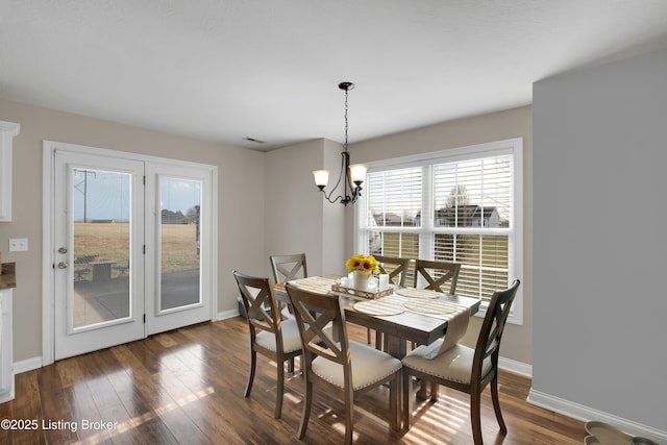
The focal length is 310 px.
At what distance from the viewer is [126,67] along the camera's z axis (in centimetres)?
224

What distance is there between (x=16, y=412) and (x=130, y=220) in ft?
6.43

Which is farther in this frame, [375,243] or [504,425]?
[375,243]

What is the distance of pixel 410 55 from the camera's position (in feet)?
6.85

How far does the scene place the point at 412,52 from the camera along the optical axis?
205 centimetres

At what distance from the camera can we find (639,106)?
2.06 m

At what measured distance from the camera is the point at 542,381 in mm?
2422

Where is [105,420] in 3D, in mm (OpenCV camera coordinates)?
(-1618, 1407, 2205)

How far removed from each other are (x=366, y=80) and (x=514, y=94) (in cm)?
132

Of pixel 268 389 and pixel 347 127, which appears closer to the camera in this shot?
pixel 268 389

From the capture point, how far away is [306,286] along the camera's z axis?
2.87 m

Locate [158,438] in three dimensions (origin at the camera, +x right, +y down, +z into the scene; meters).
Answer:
(-1.14, 1.40, 2.02)

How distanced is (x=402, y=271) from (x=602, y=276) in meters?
1.57

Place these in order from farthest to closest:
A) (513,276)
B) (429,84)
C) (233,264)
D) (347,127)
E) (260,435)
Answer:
1. (233,264)
2. (347,127)
3. (513,276)
4. (429,84)
5. (260,435)

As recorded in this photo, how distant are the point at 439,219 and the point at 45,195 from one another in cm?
410

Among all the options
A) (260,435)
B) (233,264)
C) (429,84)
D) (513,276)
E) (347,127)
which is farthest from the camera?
(233,264)

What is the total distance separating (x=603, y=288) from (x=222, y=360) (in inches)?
131

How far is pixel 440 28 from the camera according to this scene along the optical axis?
1796 millimetres

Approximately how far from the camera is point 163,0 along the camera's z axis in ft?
5.15

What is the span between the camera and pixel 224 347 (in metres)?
3.48

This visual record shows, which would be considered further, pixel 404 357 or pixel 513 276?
pixel 513 276

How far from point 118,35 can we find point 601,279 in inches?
139

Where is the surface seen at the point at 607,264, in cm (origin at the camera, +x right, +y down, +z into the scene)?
(191, 29, 217)
